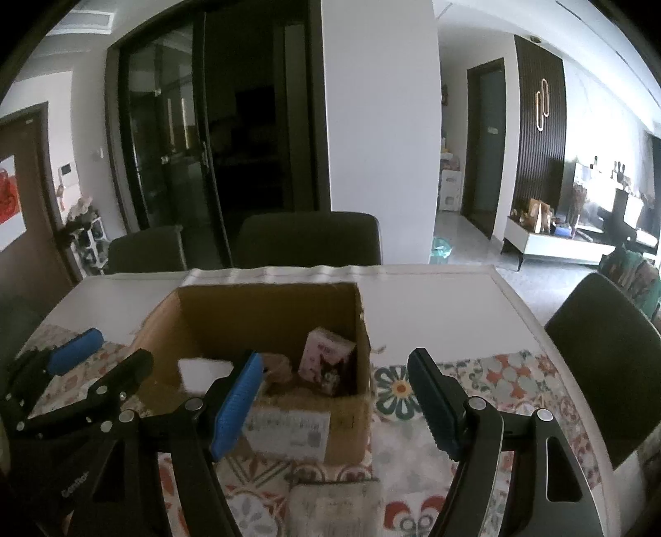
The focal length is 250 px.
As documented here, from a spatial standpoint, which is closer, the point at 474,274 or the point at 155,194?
the point at 474,274

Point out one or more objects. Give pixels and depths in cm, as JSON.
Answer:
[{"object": "pink tissue pack", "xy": [326, 357], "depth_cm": 27.6}]

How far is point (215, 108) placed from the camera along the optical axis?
44.96 inches

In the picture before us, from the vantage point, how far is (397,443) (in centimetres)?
25.5

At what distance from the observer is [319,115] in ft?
3.510

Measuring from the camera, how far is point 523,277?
1.811 metres

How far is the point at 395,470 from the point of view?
225 millimetres

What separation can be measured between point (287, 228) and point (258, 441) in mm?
512

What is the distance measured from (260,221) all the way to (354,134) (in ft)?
2.704

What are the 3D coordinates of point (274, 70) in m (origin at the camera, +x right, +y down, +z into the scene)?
(-0.345, -1.239, 1.052)

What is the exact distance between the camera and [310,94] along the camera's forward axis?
3.514 ft

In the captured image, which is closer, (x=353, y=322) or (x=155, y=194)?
(x=353, y=322)

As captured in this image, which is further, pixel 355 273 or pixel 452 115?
pixel 452 115

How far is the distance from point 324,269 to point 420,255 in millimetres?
1064

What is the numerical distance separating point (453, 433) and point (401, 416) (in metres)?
0.256

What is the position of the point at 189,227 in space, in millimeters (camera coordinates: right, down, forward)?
(-1027, -406, 1568)

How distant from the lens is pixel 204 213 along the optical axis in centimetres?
150.0

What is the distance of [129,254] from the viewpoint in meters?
0.652
